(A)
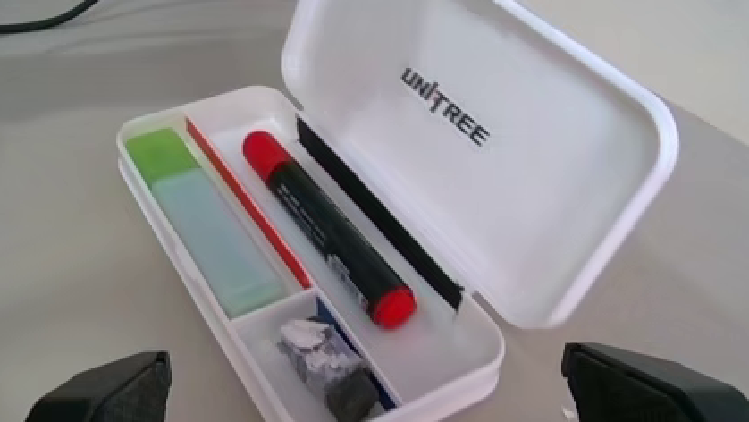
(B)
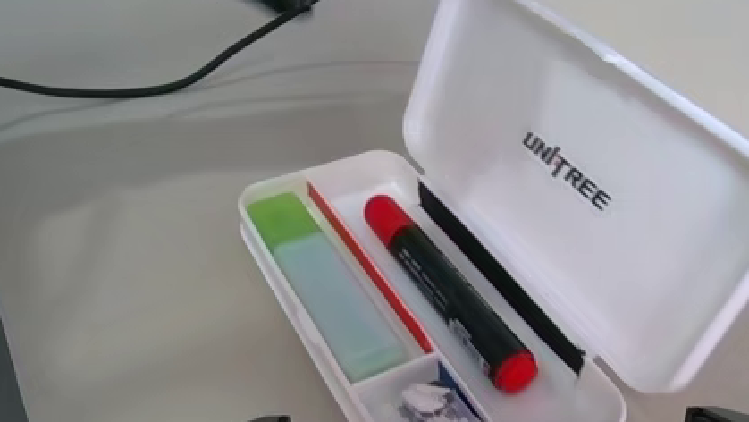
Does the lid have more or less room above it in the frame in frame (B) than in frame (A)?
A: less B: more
B: more
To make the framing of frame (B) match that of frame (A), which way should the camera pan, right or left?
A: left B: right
B: right
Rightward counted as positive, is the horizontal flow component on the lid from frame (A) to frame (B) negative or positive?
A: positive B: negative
A: positive
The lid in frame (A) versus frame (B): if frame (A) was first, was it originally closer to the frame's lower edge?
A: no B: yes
A: no
